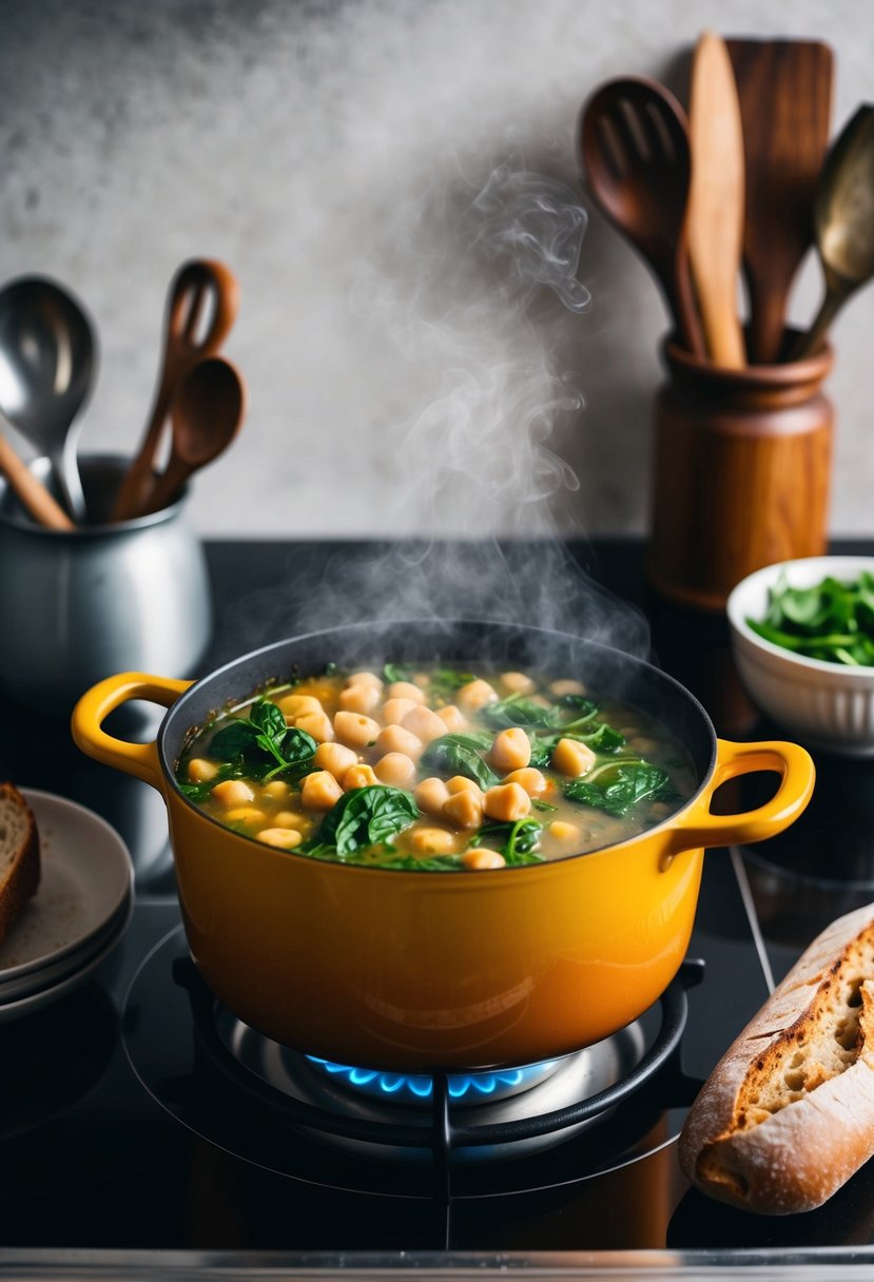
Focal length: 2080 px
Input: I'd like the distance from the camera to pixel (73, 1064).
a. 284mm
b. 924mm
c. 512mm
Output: b
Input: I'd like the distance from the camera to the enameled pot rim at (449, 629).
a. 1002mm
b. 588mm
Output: a
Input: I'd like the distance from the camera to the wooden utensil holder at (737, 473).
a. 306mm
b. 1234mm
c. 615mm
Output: b
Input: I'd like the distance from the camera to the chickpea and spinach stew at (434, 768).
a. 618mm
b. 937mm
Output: b
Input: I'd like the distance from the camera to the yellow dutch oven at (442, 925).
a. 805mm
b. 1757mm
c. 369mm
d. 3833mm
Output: a
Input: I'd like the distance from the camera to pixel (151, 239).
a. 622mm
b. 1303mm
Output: b
